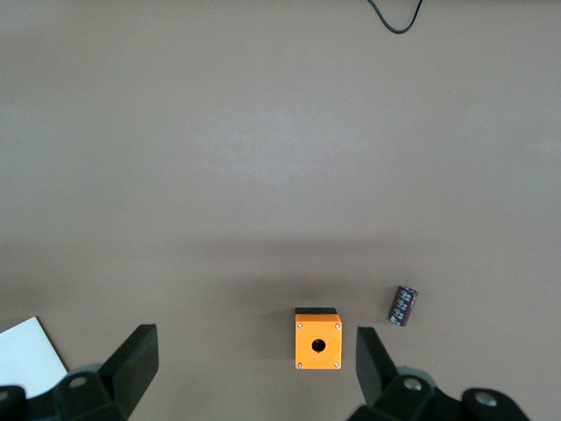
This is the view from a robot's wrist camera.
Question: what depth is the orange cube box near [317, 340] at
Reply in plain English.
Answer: I'd estimate 54.3 cm.

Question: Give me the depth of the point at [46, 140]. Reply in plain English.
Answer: 56.7 cm from the camera.

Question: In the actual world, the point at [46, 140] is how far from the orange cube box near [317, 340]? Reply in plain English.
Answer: Somewhere around 56.1 cm.

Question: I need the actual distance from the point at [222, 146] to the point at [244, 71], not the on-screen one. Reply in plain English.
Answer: They're about 12.8 cm apart.

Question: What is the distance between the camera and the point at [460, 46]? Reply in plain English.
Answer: It's roughly 55.0 cm from the lens.

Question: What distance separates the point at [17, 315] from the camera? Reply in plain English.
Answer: Depth: 59.3 cm.

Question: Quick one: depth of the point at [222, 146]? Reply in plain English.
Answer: Roughly 56.6 cm.

